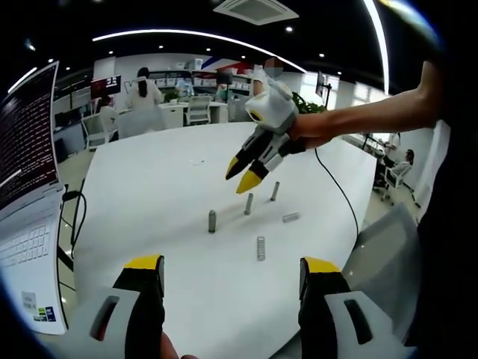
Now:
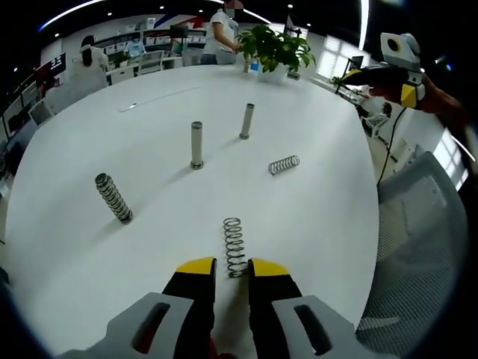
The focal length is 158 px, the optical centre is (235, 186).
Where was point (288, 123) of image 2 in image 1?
[303, 189]
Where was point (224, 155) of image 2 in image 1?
[261, 209]
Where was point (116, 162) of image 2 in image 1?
[201, 202]
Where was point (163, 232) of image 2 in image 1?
[230, 239]
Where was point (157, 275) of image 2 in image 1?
[226, 255]
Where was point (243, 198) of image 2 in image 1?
[267, 231]
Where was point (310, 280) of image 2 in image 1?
[292, 269]
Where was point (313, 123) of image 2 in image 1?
[322, 188]
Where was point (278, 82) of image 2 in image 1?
hidden
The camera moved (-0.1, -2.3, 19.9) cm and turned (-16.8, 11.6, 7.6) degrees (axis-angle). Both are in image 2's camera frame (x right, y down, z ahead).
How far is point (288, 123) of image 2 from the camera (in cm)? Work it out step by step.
Match in image 1: (303, 189)
Lens distortion: too large to triangulate
Depth ~ 32.6 cm
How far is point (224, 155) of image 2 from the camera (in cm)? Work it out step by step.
Match in image 1: (261, 209)
Lens distortion: small
Corrected for the turn = (261, 209) rotated by (16.8, -11.6, -7.6) degrees = (228, 161)
Shift in y = 161 - 155 = 6 px, too small to triangulate
Depth ~ 21.1 cm
